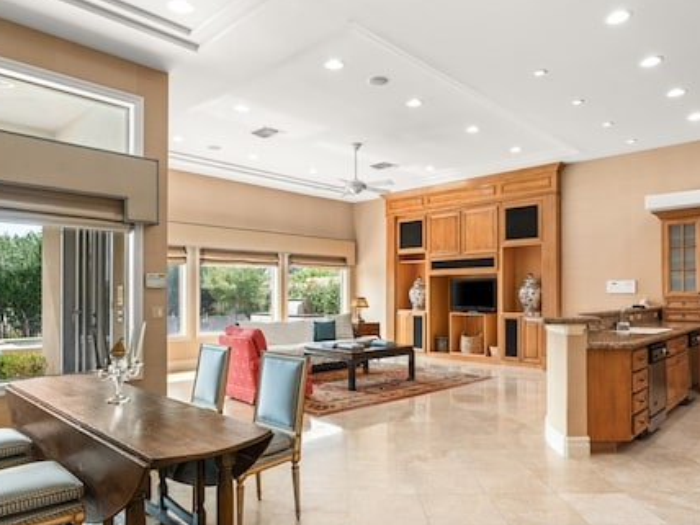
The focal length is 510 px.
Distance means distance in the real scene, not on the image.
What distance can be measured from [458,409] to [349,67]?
3.63m

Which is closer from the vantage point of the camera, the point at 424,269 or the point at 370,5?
the point at 370,5

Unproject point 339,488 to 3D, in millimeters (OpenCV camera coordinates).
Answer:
(-72, 1490, 3267)

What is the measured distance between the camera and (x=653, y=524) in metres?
2.76

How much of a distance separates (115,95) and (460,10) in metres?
2.91

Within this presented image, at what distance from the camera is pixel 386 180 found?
31.3ft

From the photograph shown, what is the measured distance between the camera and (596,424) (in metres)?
3.96

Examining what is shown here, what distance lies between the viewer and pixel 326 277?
1068cm

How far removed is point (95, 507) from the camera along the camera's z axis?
212 cm

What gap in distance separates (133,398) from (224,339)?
3.28 metres

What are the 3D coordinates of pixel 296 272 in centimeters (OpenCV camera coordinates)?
(-106, 21, 1003)

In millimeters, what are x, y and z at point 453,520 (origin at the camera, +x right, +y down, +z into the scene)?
(583, 1458, 2793)

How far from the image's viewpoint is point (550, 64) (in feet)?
15.6

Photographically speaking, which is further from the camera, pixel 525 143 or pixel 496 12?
pixel 525 143

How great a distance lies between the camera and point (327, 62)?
4.66 m

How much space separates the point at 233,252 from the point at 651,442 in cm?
679

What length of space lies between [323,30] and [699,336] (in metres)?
5.62

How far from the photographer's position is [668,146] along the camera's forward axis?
23.4 ft

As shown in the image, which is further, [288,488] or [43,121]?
[43,121]

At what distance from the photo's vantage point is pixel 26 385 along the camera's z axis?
3149mm

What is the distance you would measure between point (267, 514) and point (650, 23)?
4.48 meters

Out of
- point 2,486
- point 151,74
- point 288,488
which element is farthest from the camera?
point 151,74

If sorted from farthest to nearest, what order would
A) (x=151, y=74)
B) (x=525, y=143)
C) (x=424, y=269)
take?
(x=424, y=269) → (x=525, y=143) → (x=151, y=74)
